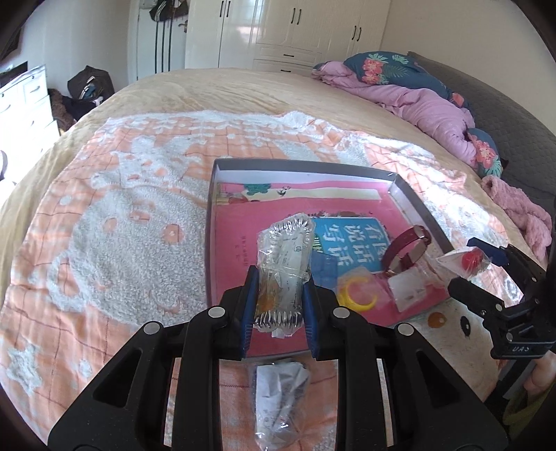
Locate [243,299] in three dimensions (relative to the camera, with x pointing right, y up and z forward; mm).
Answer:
(-15, -33, 85)

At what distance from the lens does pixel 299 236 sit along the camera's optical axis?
0.12 m

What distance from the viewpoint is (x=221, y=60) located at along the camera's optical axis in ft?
6.09

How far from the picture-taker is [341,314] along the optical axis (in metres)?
0.07

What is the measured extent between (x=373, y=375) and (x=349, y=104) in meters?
1.06

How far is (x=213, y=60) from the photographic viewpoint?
1832 millimetres

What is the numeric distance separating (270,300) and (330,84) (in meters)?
1.61

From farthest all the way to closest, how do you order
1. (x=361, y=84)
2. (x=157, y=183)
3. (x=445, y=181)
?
1. (x=361, y=84)
2. (x=445, y=181)
3. (x=157, y=183)

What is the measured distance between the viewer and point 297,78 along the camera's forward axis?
1209mm

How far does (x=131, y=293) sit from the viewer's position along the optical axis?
154 millimetres

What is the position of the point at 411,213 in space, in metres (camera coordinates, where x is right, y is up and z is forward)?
(0.218, 0.012, 0.300)

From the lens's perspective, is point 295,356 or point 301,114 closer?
point 295,356

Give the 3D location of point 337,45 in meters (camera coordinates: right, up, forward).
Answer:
(0.733, 2.149, 1.878)

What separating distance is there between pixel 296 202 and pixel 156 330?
0.23 metres

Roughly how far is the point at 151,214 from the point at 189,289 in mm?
108

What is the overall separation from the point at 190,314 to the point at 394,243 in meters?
0.20

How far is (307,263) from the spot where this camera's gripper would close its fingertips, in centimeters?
2.9

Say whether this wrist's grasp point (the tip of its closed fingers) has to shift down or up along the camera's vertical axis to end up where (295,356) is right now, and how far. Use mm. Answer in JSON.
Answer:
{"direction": "down", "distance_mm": 63}

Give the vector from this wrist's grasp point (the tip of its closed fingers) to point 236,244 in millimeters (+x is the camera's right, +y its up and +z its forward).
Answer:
(-42, 11, 86)

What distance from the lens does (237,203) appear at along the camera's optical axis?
0.847ft

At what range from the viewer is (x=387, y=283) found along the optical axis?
7.72 inches

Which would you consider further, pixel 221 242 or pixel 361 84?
pixel 361 84

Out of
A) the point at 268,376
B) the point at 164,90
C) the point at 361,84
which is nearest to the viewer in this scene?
the point at 268,376

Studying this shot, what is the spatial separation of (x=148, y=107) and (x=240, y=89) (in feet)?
1.21

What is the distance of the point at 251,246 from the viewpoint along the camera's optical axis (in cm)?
21.8

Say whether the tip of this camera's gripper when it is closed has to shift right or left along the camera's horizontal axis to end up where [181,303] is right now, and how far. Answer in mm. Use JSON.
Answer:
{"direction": "left", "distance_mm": 84}
